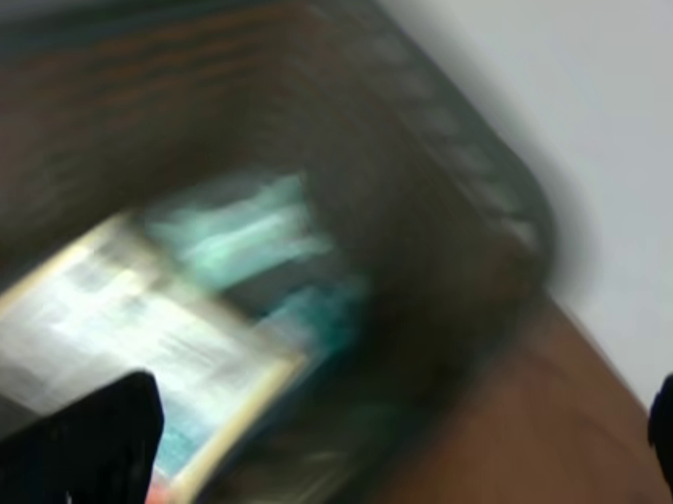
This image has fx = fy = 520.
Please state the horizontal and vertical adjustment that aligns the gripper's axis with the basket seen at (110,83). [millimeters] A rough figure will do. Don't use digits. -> one hundred sixty-five millimetres to the left; thirteen millimetres up
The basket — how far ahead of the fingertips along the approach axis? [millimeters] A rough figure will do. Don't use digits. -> two hundred twenty-two millimetres
